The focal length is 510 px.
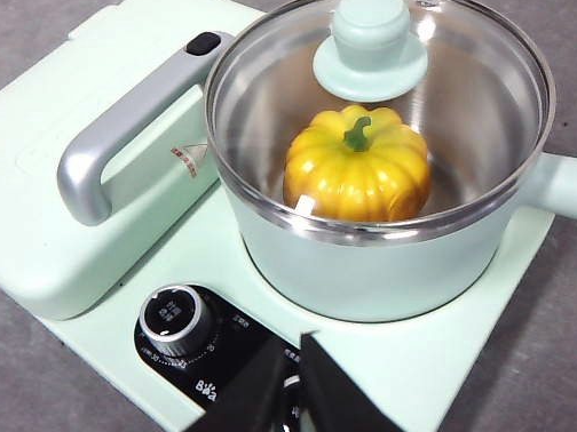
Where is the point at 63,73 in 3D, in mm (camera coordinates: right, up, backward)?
(-158, 100, -367)

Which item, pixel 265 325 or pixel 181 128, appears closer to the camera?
pixel 265 325

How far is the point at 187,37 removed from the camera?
374 mm

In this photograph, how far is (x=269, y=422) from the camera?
0.304ft

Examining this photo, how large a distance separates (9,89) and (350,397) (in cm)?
36.4

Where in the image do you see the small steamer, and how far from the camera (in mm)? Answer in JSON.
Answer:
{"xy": [372, 266], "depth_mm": 219}

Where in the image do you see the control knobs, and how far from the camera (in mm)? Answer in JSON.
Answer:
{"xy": [174, 320], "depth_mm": 261}

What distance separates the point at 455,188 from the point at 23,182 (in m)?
0.25

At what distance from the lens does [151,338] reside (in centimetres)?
25.9

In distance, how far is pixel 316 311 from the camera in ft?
0.90

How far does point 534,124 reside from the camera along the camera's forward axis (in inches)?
8.88

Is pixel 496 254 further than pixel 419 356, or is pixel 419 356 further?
pixel 496 254

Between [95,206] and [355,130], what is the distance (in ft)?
0.47

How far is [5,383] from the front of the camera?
1.088 feet

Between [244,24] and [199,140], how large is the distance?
0.11m

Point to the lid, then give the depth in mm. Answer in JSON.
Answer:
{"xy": [378, 94], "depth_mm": 216}

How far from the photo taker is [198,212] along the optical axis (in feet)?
1.06

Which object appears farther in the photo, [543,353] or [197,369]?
[543,353]

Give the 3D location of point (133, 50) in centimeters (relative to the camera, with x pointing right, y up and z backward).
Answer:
(-11.0, 11.7, -37.2)

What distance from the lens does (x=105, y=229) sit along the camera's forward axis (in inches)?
11.15
